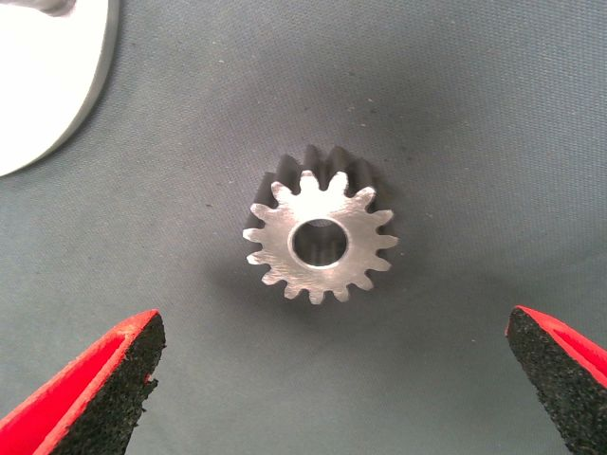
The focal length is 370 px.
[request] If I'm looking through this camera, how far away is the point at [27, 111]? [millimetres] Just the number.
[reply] 107
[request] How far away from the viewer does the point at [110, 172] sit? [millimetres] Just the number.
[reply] 119
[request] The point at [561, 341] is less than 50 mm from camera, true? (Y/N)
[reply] N
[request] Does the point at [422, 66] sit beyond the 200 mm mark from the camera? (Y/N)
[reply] N
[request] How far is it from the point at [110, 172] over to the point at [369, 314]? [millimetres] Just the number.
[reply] 105
